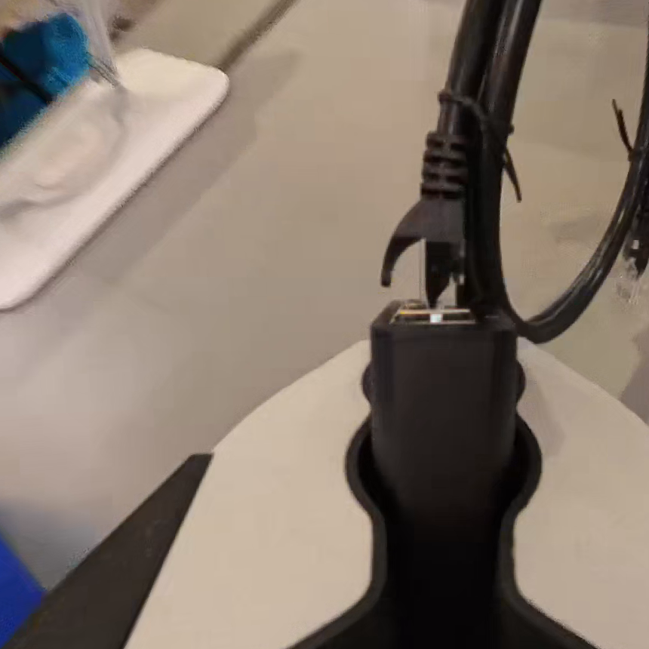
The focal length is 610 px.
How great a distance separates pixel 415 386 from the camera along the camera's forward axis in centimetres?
8.3

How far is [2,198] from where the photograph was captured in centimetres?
52.3

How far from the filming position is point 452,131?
10.2cm

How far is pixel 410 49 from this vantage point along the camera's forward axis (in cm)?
39.7

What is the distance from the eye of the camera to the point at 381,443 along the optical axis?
0.282 ft

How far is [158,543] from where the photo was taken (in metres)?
0.082

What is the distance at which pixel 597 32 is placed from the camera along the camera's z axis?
321 mm

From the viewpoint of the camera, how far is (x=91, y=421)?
0.341 metres

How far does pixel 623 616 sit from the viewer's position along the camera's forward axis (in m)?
0.060
